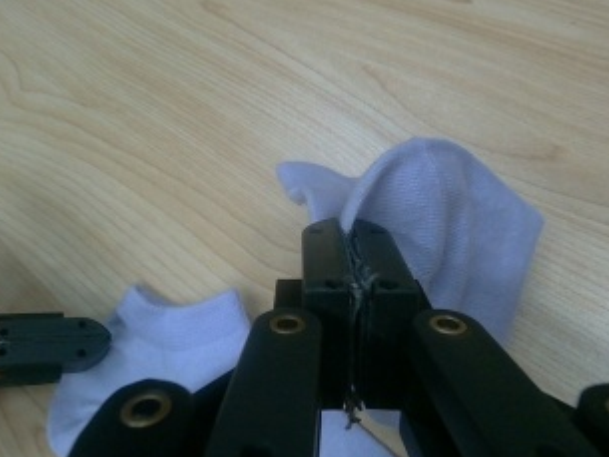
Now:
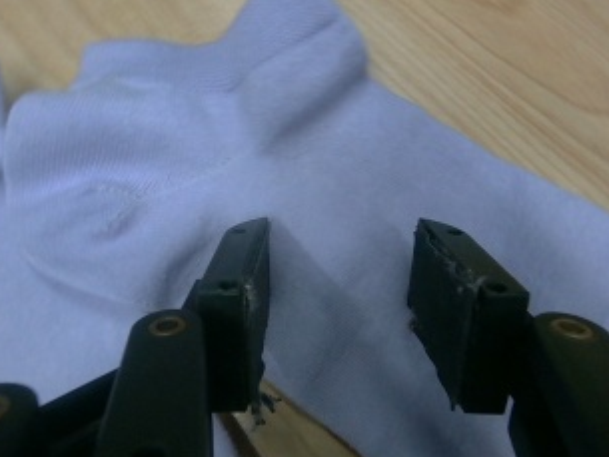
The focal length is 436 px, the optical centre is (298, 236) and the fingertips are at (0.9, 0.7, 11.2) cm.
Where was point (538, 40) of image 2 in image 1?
[582, 173]
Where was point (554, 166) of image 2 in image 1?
out of view
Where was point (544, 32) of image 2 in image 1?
[585, 166]
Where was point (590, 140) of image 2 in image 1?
out of view
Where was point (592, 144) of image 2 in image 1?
out of view
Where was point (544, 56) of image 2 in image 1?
[591, 183]
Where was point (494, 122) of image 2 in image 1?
[570, 240]
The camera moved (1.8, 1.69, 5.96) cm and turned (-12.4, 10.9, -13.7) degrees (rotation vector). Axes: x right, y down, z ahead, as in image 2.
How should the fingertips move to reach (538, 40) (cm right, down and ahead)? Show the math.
Match in image 1: (582, 173)
Lens distortion: small
Without the rotation = (582, 173) rotated by (12.4, -10.9, 13.7) degrees = (501, 141)
Parallax in y = 141 − 40 = 101 px
Pixels from centre = 141 − 236 = -95 px
Depth = (focal length × move down − pixels from centre × move ahead) / parallax = (436 × 1.69 − (-95) × 5.96) / 101 = (736.84 − (-566.2)) / 101 = 1303.04 / 101 = 12.9 cm
Right of the camera = (x − centre x) × depth / focal length = (538 − 298) × 12.9 / 436 = 7.1 cm
Down from the camera = (y − centre y) × depth / focal length = (40 − 236) × 12.9 / 436 = -5.8 cm
Offset = (right, down, depth) − fingertips = (7.1, -5.8, 12.9) − (0.9, 0.7, 11.2) = (6.2, -6.5, 1.7) cm
Between the fingers? no
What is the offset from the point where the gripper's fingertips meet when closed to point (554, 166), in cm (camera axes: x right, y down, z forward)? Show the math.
Match in image 1: out of view, so can't triangulate
Estimated depth ≈ 11.8 cm
Right of the camera = (x − centre x) × depth / focal length = (554 − 298) × 11.8 / 436 = 6.9 cm
Down from the camera = (y − centre y) × depth / focal length = (166 − 236) × 11.8 / 436 = -1.9 cm
Offset = (right, down, depth) − fingertips = (6.9, -1.9, 11.8) − (0.9, 0.7, 11.2) = (6.0, -2.6, 0.6) cm
Between the fingers? no
